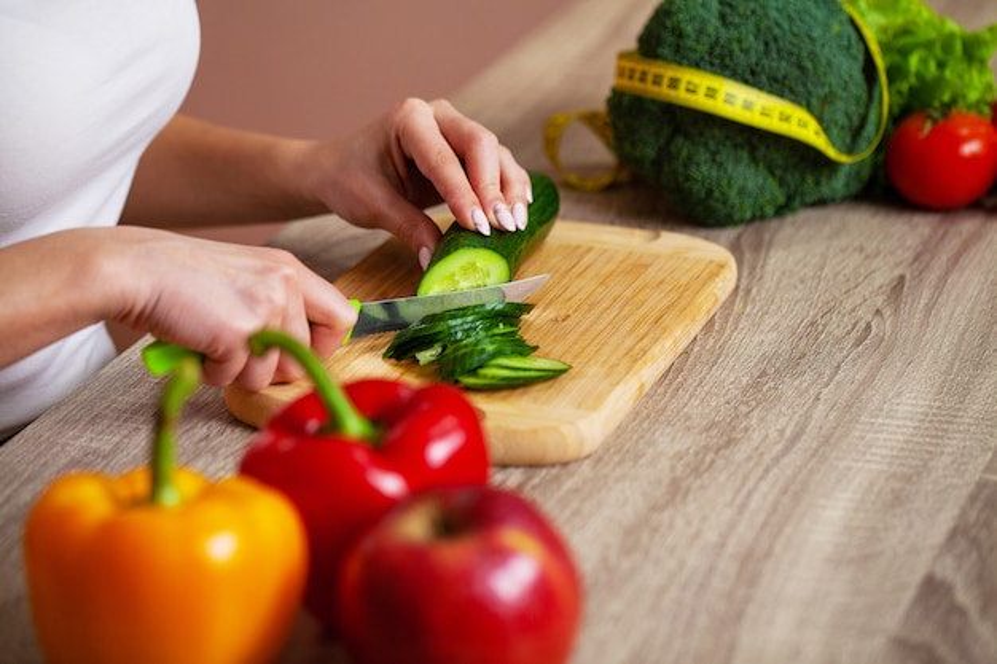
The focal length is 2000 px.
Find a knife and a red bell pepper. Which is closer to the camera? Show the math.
Knife: pixel (435, 304), depth ≈ 98.9 cm
Red bell pepper: pixel (359, 456), depth ≈ 73.8 cm
Depths: 73.8 < 98.9
Closer to the camera: red bell pepper
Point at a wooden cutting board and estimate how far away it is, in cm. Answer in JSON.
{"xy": [570, 320], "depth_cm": 99.4}
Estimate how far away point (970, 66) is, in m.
1.133
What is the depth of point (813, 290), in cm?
105.4
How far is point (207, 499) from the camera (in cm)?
70.6
